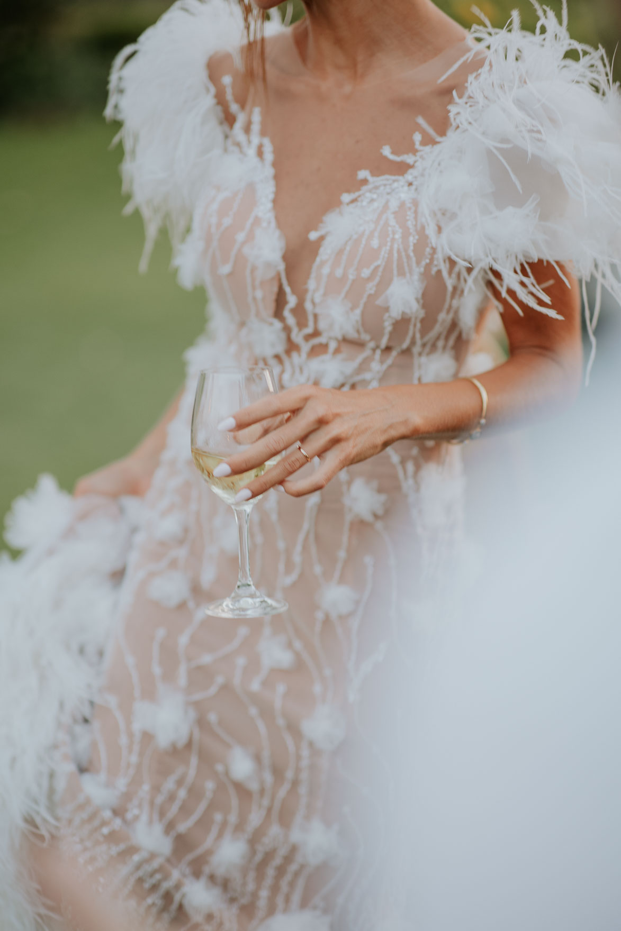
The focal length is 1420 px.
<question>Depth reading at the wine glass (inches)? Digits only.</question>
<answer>44.2</answer>
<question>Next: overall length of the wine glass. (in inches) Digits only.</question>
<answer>7.8</answer>
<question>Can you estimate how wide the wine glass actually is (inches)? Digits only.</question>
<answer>2.6</answer>
